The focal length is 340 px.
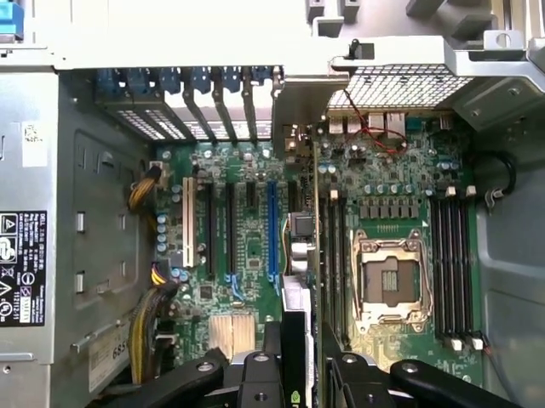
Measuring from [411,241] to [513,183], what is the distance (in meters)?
0.10

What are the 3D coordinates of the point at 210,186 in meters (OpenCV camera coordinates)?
(-0.061, -0.021, 0.333)

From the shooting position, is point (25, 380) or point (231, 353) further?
point (231, 353)

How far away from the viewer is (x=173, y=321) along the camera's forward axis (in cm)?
32.7

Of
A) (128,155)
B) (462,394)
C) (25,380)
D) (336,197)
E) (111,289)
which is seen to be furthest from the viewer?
(336,197)

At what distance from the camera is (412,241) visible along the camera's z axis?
1.087 ft

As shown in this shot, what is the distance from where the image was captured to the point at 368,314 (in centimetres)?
32.7

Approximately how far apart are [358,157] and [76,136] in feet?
0.81

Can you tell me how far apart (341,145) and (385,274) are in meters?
0.14

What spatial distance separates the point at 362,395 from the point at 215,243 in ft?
0.86

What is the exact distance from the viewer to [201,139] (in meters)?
0.33

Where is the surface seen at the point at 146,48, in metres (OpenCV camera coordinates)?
(-0.071, -0.091, 0.189)

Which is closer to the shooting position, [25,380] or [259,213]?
[25,380]

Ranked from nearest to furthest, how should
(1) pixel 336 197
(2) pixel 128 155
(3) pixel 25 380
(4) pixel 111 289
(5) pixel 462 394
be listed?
(5) pixel 462 394, (3) pixel 25 380, (4) pixel 111 289, (2) pixel 128 155, (1) pixel 336 197

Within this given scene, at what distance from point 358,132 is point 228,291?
20.0cm

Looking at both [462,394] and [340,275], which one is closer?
[462,394]

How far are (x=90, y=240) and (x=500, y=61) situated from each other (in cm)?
29.0

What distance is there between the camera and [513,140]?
0.28 meters

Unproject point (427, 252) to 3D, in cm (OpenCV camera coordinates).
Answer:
(15.7, 4.4, 33.5)

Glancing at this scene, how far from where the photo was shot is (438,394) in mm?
88

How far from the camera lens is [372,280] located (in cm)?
33.1

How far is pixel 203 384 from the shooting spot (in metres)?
0.09

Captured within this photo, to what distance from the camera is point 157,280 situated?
11.67 inches
